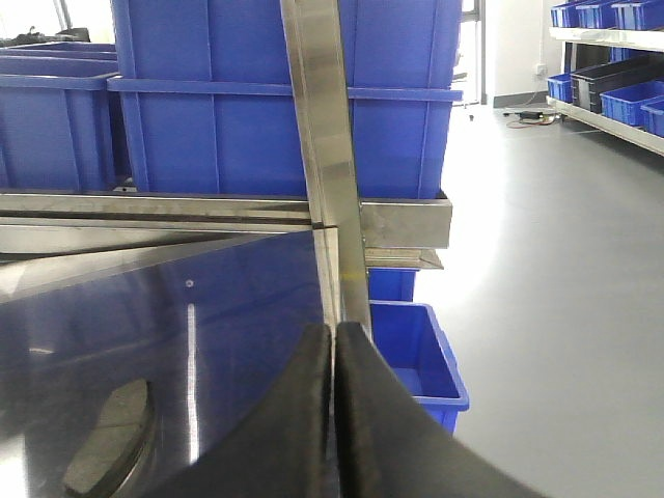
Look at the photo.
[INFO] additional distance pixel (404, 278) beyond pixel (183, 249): 0.74 m
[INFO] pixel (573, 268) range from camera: 2.40 m
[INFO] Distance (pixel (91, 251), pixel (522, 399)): 1.42 m
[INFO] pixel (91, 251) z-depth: 0.70 m
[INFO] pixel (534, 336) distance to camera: 1.94 m
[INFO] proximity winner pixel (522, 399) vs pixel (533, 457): pixel (533, 457)
